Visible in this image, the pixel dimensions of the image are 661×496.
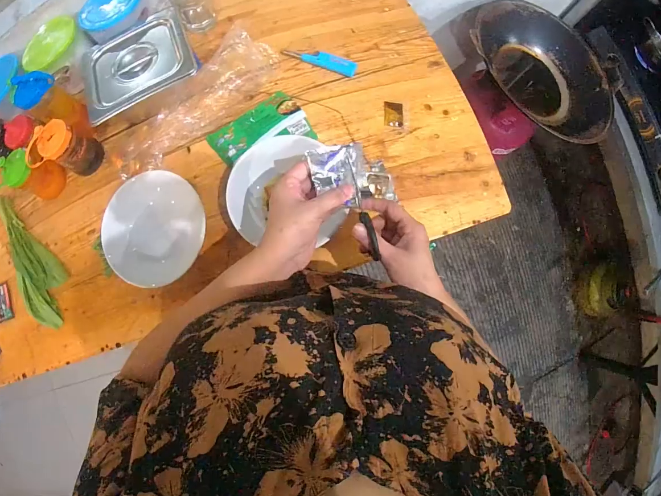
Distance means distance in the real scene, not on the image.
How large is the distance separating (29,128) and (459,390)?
25.75 inches

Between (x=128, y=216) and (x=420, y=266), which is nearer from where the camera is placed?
(x=420, y=266)

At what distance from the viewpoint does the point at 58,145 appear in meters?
0.38

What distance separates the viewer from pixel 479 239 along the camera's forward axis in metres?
1.35

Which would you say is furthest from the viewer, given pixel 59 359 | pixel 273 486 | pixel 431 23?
pixel 431 23

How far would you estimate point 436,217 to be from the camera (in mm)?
518

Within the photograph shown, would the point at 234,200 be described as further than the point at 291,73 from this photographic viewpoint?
No

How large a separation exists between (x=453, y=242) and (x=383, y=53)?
96.5 centimetres

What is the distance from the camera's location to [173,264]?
1.440ft

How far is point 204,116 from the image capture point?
48.7 cm

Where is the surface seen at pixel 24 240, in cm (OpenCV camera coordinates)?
(-52.9, -2.8, 43.9)

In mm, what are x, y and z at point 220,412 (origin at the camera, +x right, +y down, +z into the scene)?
(-65, 99, 188)

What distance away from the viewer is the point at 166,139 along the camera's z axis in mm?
472

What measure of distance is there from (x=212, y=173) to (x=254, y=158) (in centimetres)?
8.3

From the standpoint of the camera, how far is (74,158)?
41.4 centimetres

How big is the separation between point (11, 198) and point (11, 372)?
0.34m

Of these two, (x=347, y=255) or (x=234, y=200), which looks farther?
(x=347, y=255)

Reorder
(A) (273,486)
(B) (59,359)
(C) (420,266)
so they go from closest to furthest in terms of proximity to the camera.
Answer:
(A) (273,486) < (C) (420,266) < (B) (59,359)

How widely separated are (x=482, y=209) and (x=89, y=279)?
0.64m

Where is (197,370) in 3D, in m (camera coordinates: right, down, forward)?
(-0.089, 0.082, 0.214)

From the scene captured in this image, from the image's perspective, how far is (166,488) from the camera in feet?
0.50

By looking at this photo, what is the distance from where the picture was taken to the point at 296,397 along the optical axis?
0.20 metres

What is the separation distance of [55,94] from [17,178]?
0.14 meters
